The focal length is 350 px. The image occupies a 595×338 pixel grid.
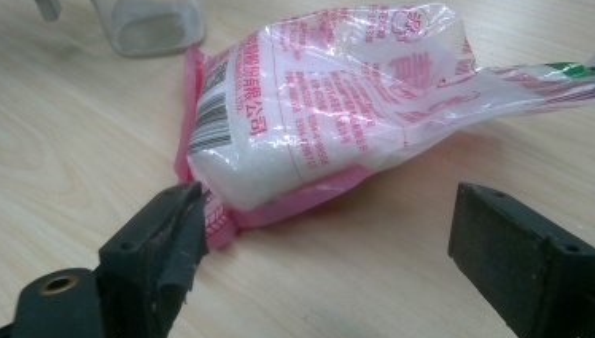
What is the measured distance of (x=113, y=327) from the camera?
0.208 ft

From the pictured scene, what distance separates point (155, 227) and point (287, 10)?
28.9 centimetres

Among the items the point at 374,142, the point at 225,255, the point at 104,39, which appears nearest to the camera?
the point at 374,142

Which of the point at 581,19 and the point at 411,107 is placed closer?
the point at 411,107

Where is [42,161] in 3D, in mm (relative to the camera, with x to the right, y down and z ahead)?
(-149, -4, 199)

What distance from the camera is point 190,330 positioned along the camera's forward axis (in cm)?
14.0

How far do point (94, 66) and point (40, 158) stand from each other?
0.093 metres

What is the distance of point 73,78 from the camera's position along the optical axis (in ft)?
0.819

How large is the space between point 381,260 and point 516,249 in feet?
0.301

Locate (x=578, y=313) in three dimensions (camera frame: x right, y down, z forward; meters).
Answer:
(0.054, 0.028, 0.066)

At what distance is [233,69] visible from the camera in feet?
0.543

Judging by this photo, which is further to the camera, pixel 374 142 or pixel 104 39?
pixel 104 39

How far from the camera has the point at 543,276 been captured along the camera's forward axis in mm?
67

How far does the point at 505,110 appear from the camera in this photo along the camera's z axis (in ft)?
0.464

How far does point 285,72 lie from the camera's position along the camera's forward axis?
0.160 m

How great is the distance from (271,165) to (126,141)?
0.118 m

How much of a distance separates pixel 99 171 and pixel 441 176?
194mm

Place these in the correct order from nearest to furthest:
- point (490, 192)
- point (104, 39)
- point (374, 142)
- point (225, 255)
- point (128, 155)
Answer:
point (490, 192)
point (374, 142)
point (225, 255)
point (128, 155)
point (104, 39)

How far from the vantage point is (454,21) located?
0.584 ft

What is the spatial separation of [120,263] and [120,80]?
22.4cm

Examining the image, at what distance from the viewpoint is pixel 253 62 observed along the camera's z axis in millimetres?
164

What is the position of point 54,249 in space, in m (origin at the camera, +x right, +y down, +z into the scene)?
(-0.118, 0.039, 0.164)

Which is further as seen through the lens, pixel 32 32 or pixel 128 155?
pixel 32 32
